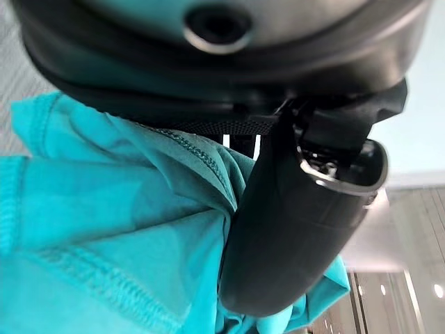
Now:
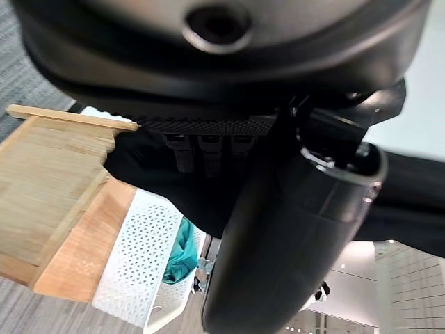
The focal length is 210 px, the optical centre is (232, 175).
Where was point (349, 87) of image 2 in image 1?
on the gripper
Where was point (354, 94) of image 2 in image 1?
on the gripper
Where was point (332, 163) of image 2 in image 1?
on the gripper
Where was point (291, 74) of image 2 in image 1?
on the gripper
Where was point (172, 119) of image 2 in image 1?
on the gripper
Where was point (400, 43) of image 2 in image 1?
on the gripper
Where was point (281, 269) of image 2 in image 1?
on the gripper
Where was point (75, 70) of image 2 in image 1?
on the gripper
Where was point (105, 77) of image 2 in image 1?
on the gripper
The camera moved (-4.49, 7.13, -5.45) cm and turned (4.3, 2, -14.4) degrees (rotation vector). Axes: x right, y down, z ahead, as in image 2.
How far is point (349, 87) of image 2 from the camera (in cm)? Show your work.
In image 1: it moves with the camera, so can't triangulate
Depth ≈ 5.9 cm
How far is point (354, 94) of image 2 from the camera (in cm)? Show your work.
In image 1: it moves with the camera, so can't triangulate
Depth ≈ 6.2 cm
